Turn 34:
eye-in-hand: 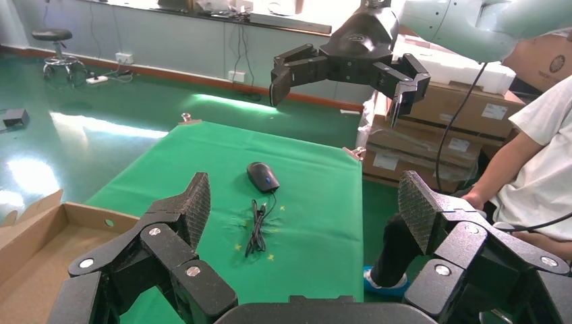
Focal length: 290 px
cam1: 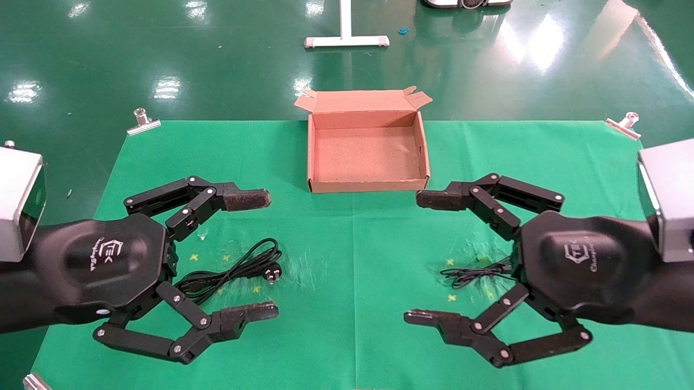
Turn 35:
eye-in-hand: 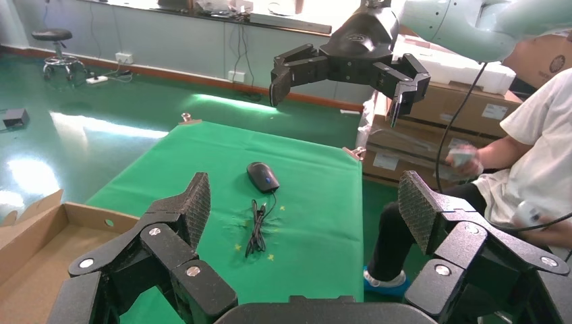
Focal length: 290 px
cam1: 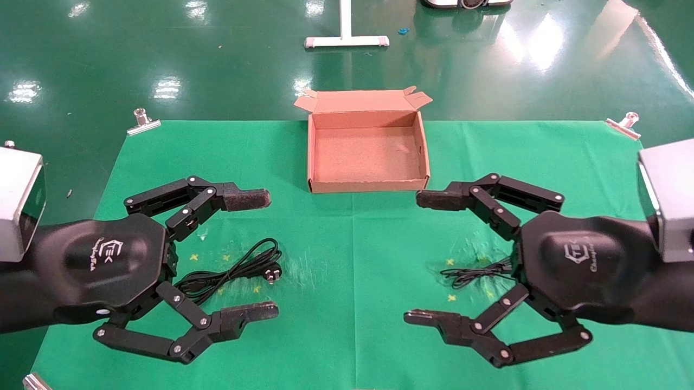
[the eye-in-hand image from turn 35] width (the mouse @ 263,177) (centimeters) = 6
